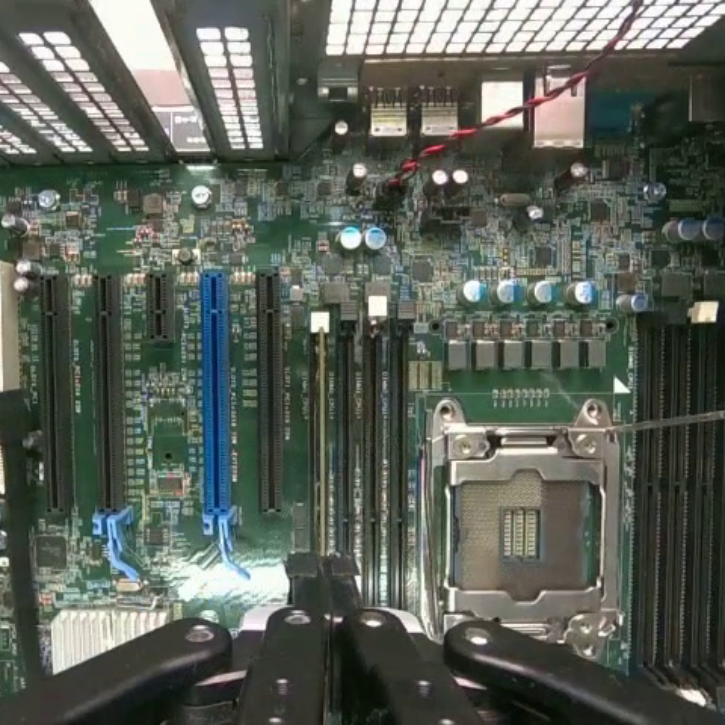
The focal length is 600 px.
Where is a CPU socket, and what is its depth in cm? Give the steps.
Position in the image: (527, 506)
Edges: (440, 528), (620, 528)
Span in pixels = 620 − 440 = 180 px
True span ≈ 7.1 cm
Depth = focal length × true span ÷ span in pixels = 600 × 7.1 ÷ 180 = 23.7 cm
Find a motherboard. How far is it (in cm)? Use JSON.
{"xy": [272, 361], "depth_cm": 22.8}
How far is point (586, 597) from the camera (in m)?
0.228
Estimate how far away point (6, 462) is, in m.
0.216
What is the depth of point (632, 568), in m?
0.232
